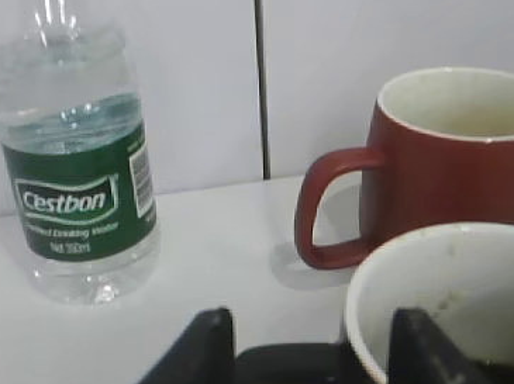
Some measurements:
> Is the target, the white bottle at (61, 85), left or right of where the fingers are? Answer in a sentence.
Pretty sure it's left.
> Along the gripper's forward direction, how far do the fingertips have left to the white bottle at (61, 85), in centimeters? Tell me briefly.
Around 16.4 cm to go.
